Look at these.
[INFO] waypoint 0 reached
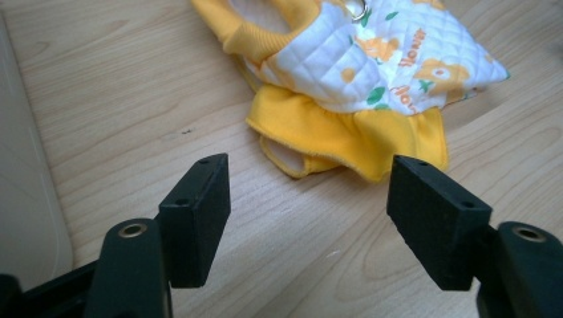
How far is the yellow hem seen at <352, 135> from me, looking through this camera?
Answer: ~0.143 m.
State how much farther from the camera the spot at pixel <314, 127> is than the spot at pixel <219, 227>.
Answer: ~0.057 m.
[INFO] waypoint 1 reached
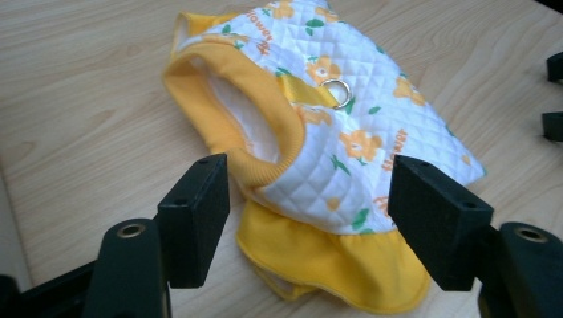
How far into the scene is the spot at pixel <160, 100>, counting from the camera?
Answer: ~0.213 m.
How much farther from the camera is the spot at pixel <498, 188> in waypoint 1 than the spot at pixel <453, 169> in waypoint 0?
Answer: 0.040 m.
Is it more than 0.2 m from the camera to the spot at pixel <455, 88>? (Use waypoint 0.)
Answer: No.
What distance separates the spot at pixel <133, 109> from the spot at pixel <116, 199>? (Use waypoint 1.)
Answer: ~0.071 m.
